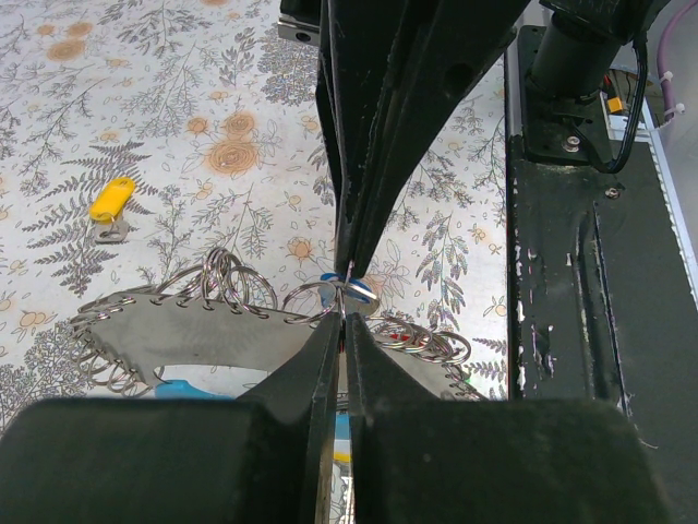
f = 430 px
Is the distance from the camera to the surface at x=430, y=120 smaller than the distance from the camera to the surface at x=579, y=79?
Yep

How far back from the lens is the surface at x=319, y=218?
33.0 cm

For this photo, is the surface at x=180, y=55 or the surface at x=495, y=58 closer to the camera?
The surface at x=495, y=58

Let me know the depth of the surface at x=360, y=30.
10.4 cm

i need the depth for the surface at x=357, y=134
12.5 cm

